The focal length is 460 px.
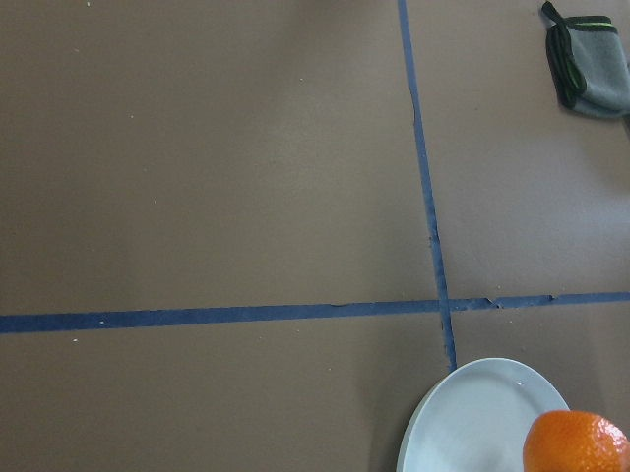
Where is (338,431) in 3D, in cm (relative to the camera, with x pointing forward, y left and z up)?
(31.5, -1.6, -13.2)

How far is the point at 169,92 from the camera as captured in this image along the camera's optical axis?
31.9 cm

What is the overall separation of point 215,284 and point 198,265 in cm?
1.7

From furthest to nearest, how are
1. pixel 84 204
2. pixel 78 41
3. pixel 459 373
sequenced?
pixel 459 373 > pixel 78 41 > pixel 84 204

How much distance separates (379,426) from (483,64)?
0.361 m

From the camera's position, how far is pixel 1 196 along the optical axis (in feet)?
0.861

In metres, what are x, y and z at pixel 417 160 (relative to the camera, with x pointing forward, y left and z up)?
(0.398, -0.089, 0.068)

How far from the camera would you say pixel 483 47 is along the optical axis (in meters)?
0.469

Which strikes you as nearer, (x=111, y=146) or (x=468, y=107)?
(x=111, y=146)

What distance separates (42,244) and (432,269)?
280 millimetres

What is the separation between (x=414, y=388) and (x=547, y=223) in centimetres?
22.4

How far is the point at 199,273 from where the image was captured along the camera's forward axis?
29.9 centimetres

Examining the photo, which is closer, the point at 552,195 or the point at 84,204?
the point at 84,204

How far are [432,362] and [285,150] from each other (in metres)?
0.199

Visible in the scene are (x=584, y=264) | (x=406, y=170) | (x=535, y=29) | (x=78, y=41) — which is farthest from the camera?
(x=535, y=29)

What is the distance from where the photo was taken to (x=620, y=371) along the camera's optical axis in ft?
1.463

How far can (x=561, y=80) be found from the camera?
506mm

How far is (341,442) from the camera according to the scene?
0.313 m

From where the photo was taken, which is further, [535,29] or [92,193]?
[535,29]

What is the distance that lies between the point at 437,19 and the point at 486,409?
363mm

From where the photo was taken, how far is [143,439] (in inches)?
10.44

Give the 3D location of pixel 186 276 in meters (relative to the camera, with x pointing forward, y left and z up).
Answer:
(0.295, 0.083, -0.025)

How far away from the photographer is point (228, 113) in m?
0.333
